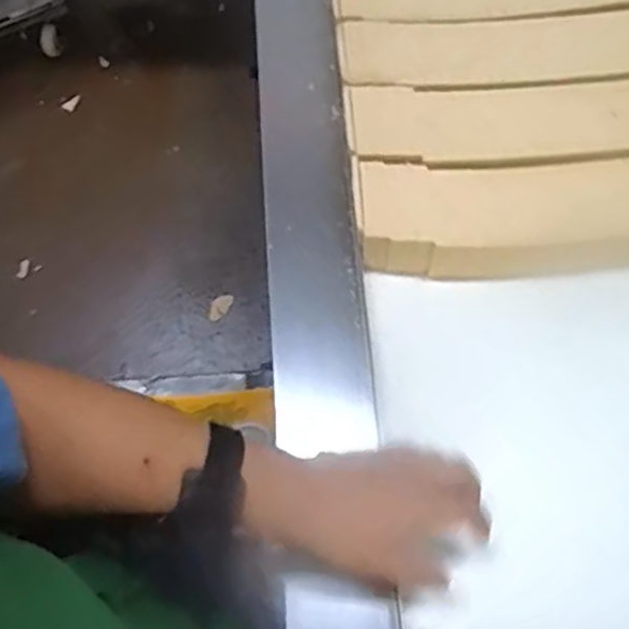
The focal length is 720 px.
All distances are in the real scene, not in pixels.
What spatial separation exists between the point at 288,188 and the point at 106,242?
114.4cm

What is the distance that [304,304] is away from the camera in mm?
625

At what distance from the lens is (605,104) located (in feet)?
2.080

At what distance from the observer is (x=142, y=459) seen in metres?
0.401

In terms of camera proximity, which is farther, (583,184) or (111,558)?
(583,184)

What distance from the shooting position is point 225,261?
1.659 meters

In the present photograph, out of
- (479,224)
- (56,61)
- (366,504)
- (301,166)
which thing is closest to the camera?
(366,504)

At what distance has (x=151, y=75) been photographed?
5.876ft

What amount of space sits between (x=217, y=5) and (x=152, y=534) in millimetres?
1535

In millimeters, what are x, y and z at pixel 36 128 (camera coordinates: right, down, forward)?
(-677, -454, 1760)

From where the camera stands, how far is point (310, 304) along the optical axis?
62.4 centimetres

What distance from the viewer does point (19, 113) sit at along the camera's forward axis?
69.69 inches

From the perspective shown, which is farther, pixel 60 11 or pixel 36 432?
pixel 60 11

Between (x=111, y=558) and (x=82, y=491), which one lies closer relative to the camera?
(x=82, y=491)

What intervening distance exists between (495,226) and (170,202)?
1.239m

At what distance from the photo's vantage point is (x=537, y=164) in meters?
0.619

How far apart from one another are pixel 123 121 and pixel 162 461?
1528mm

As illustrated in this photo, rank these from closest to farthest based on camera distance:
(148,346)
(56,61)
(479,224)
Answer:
1. (479,224)
2. (148,346)
3. (56,61)

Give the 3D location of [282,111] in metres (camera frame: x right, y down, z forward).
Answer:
(-0.031, -0.198, 0.694)

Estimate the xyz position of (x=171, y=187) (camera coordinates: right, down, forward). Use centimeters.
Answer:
(-34.2, -30.6, 173.2)

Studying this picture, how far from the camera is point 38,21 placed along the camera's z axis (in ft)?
5.508

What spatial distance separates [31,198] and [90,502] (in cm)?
149.2

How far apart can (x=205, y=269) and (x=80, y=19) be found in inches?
26.62
